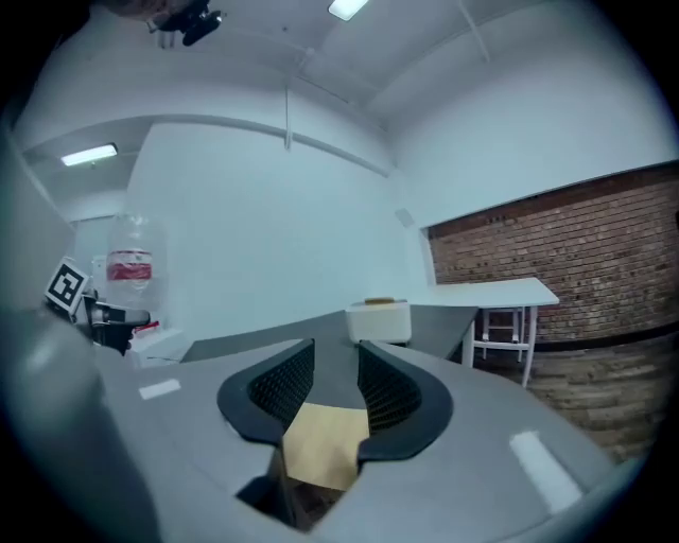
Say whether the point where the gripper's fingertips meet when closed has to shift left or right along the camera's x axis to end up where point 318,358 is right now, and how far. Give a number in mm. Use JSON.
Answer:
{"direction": "left", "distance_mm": 50}

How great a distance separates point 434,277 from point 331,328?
1467 millimetres

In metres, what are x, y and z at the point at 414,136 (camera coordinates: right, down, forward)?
(0.901, -1.573, 1.467)

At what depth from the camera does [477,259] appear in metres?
1.276

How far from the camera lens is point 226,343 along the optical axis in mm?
596

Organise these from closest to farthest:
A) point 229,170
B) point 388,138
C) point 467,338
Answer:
point 467,338 → point 229,170 → point 388,138

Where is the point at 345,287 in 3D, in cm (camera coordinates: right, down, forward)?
(5.2, 13.5, 114.3)

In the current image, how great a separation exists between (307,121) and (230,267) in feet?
4.369

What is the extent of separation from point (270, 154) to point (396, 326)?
125.7 centimetres

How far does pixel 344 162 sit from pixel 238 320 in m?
1.494

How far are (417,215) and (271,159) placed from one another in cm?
152.1

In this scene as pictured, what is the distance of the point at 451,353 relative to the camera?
34.7cm

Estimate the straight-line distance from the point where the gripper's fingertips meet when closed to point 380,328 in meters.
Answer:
0.395

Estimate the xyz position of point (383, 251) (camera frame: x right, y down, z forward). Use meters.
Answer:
(0.419, -0.160, 1.442)

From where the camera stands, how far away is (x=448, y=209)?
1.355 meters

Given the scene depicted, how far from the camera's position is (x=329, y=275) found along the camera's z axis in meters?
1.083

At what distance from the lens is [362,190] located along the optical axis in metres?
1.392

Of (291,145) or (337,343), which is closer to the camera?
(337,343)

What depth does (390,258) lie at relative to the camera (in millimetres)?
1492

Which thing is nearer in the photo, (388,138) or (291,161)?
(291,161)

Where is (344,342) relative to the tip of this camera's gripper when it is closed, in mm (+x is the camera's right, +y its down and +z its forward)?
(29, 210, 443)

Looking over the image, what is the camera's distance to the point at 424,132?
1356 millimetres

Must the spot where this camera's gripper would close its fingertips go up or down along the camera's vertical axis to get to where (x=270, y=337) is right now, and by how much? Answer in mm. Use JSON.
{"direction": "down", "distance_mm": 257}

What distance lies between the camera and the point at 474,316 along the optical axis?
54.3 centimetres

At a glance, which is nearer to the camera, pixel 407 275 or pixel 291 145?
pixel 291 145

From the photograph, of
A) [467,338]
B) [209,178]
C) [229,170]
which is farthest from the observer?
[229,170]

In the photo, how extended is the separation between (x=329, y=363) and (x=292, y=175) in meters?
1.136
